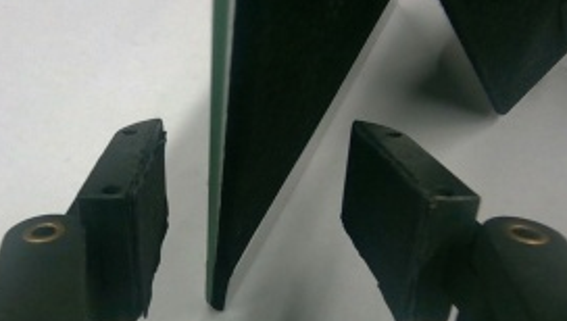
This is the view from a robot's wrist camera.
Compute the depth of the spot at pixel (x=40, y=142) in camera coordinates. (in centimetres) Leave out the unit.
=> 15.3
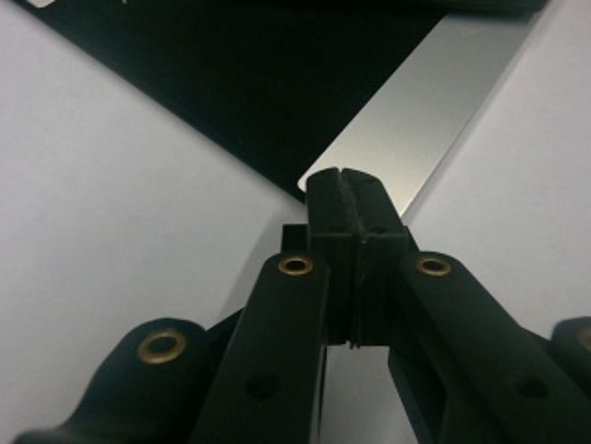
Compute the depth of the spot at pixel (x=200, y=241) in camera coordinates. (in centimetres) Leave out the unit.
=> 10.6
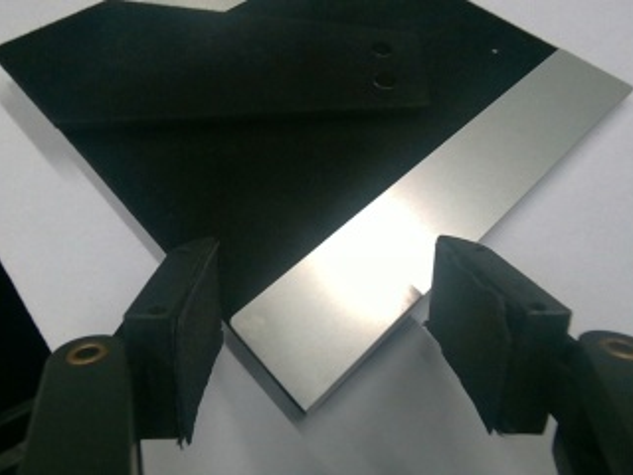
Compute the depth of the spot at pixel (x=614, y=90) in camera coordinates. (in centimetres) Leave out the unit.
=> 16.0
